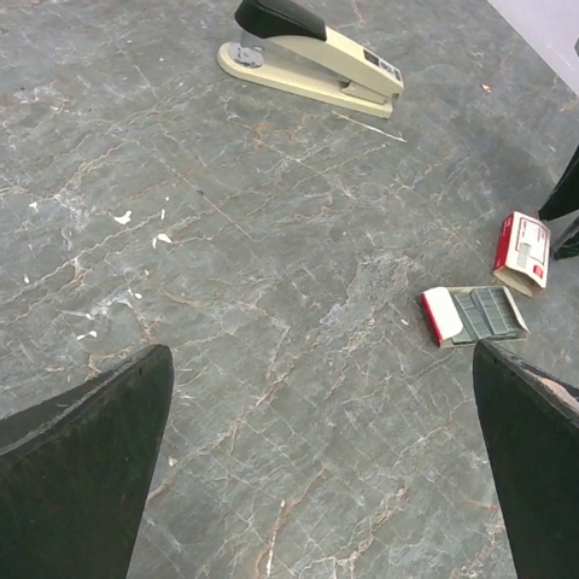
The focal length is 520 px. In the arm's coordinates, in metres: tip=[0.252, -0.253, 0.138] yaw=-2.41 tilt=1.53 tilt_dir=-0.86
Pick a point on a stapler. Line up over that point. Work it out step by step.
Stapler: pixel (296, 57)
Spot straight below the gripper: (222, 482)
Error right in the image ≈ 0.017 m
Error up in the image ≈ 0.336 m
Image right, in the arm's axes = (cos(yaw), sin(yaw)) = (cos(-2.41), sin(-2.41)) = (-0.744, -0.668)
Image up, in the arm's axes = (-sin(yaw), cos(yaw)) = (0.668, -0.744)
Move = error right × image right + error up × image up = 0.017 × (-0.744, -0.668) + 0.336 × (0.668, -0.744) = (0.212, -0.261) m
New position = tip + move = (0.252, -0.253) + (0.212, -0.261) = (0.464, -0.514) m
Length of the move = √(0.212² + (-0.261)²) = 0.336 m
Lined up already (within 0.02 m)? 0.336 ≥ 0.02, so no
